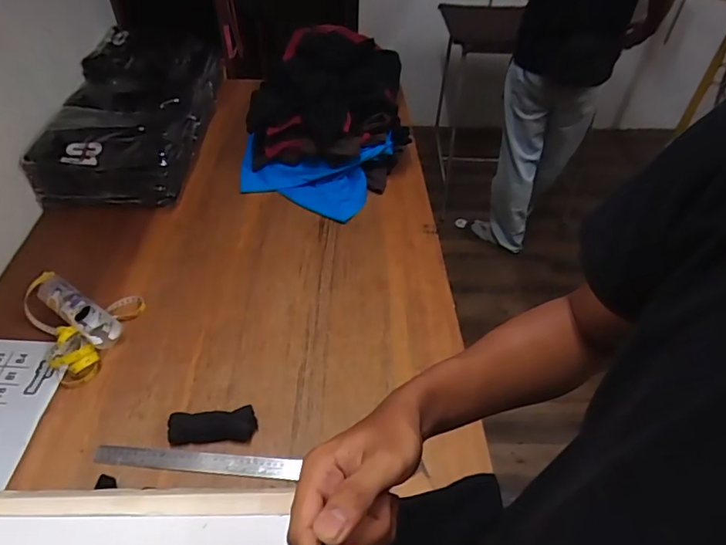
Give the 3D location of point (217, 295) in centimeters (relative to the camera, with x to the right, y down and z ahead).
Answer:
(-28.7, 4.5, 95.9)

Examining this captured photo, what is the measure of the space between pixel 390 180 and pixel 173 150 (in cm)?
52.0

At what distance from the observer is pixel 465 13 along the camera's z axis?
100.12 inches

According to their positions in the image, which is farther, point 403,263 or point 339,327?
point 403,263

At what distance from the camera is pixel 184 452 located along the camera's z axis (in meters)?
0.733

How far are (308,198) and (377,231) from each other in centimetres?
19.2

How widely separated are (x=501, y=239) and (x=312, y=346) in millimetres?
1492

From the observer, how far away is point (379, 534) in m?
0.304

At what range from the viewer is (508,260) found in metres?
2.209

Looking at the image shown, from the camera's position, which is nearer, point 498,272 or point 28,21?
point 28,21

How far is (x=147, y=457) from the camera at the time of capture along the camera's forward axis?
2.377ft

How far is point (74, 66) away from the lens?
1.266 metres

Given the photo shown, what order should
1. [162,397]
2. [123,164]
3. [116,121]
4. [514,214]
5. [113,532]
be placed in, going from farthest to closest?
1. [514,214]
2. [116,121]
3. [123,164]
4. [162,397]
5. [113,532]

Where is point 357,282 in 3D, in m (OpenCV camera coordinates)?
(-0.011, 0.021, 1.009)

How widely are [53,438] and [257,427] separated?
0.311 m

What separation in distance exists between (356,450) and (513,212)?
76.25 inches

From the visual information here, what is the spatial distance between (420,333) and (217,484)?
43.5 cm

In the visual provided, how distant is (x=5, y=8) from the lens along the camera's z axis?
103.3 cm

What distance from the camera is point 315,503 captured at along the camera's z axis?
0.293m

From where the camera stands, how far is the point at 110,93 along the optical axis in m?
1.218

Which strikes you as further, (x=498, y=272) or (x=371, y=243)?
(x=498, y=272)

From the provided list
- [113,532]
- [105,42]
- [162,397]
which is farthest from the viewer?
[105,42]

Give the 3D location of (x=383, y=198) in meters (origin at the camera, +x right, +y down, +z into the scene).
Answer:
(0.050, -0.184, 1.216)
